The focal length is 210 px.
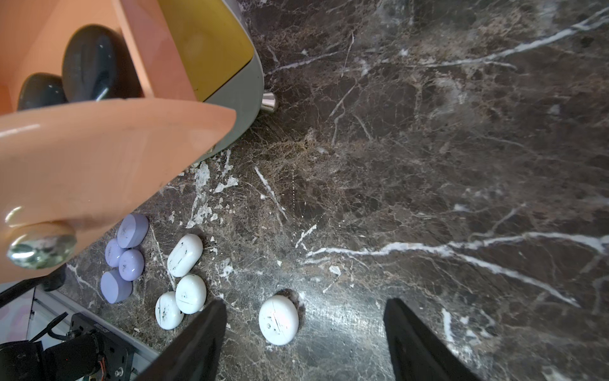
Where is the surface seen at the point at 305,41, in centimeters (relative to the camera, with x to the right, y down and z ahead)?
(0.4, -18.9, 28.9)

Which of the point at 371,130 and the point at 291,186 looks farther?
the point at 291,186

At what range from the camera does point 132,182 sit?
10.7 centimetres

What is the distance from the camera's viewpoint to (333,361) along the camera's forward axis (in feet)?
0.77

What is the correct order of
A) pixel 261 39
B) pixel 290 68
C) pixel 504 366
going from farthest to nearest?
pixel 261 39
pixel 290 68
pixel 504 366

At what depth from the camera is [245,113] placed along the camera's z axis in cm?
25.3

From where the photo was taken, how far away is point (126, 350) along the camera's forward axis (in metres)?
0.36

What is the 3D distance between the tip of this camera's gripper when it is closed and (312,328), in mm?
182

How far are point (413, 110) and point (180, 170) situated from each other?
22.7 centimetres

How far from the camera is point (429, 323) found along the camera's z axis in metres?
0.20

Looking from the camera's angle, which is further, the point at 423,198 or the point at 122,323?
the point at 122,323

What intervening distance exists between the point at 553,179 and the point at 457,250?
9.1cm

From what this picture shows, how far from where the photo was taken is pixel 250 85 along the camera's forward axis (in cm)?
22.1

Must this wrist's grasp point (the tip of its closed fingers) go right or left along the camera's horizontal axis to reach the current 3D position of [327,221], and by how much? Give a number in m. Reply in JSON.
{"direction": "right", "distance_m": 0.030}

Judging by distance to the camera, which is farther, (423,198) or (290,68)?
(290,68)

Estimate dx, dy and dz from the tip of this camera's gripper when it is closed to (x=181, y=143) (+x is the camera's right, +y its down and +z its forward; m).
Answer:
(-0.056, -0.071, 0.003)

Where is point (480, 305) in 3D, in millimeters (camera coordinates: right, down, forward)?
(160, 95, 190)

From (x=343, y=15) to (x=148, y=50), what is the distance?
0.26 metres

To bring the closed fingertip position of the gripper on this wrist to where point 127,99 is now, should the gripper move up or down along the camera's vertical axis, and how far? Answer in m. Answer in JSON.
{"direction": "up", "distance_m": 0.081}

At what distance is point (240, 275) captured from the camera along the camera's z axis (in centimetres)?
29.5

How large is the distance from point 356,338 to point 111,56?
29.0cm

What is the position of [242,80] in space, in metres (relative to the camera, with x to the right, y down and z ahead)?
(-0.060, -0.103, 0.212)

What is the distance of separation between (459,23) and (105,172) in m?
0.32

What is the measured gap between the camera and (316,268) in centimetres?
25.3

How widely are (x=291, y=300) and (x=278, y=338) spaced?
0.128ft

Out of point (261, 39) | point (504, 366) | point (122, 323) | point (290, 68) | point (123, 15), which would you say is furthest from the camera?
point (122, 323)

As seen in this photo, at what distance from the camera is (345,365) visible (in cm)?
23.0
